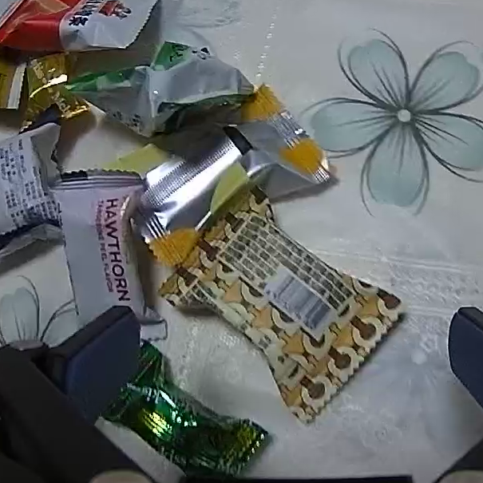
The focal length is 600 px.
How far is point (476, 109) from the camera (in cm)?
23.0
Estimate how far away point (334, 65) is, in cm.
24.6
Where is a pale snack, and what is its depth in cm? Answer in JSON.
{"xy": [317, 322], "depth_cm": 19.1}
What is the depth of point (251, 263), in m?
0.197
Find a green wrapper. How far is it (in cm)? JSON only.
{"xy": [202, 441], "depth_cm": 18.4}
